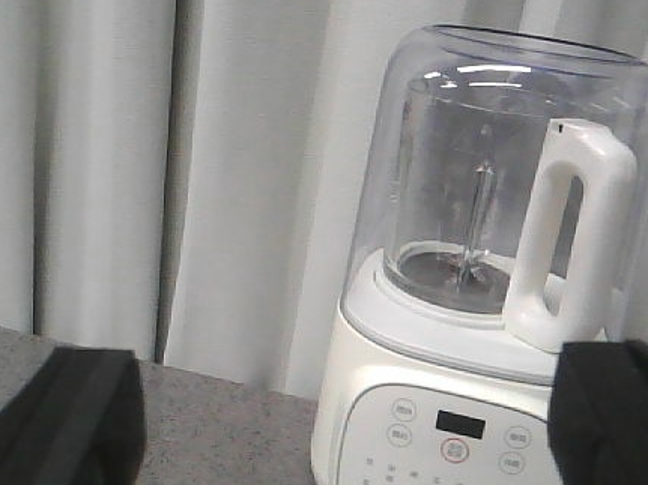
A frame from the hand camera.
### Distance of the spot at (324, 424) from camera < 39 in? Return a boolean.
True

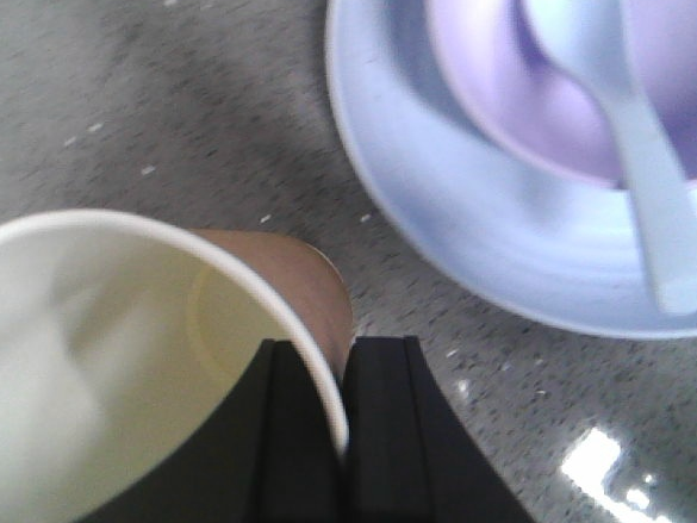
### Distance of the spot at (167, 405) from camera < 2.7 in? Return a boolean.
False

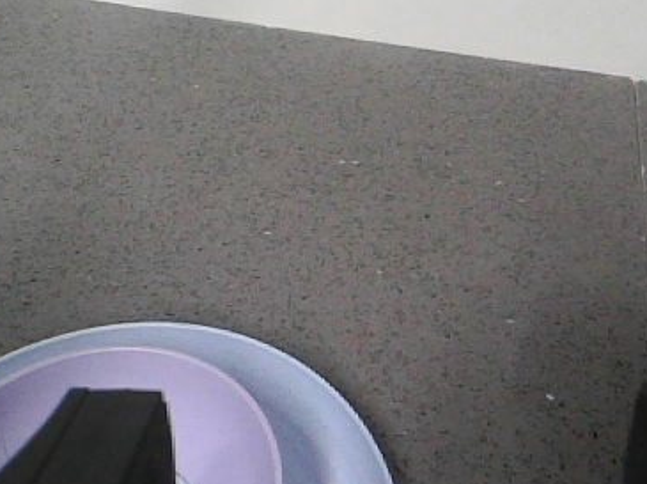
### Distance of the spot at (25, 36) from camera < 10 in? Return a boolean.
False

